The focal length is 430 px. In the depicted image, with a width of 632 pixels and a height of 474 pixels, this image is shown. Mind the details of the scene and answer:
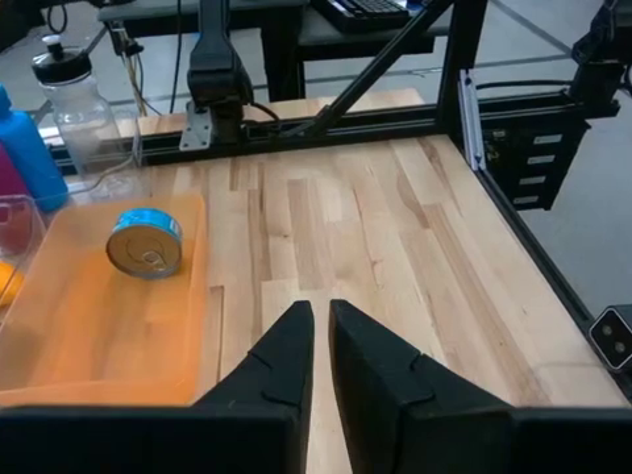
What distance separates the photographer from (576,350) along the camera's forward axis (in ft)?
1.40

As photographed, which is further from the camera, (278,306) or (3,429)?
(278,306)

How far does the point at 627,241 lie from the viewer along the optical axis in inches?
68.46

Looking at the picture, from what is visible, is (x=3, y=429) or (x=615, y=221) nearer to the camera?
(x=3, y=429)

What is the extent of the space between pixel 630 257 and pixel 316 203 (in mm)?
1597

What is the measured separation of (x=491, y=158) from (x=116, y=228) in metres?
0.62

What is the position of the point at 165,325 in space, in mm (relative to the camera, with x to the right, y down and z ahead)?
(-166, 98, 456)

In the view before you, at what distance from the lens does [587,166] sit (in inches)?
82.80

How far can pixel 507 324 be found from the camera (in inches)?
17.72

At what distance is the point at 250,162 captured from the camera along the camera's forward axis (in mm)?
688

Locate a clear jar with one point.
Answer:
(74, 98)

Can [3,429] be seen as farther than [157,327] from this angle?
No

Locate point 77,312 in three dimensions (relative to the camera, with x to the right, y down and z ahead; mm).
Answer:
(-277, 88, 470)

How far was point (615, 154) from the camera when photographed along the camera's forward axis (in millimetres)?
2167

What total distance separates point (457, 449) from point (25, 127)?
655 mm

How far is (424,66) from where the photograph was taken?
97.77 inches

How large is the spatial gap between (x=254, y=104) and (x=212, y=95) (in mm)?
133

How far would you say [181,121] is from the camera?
77.9 cm
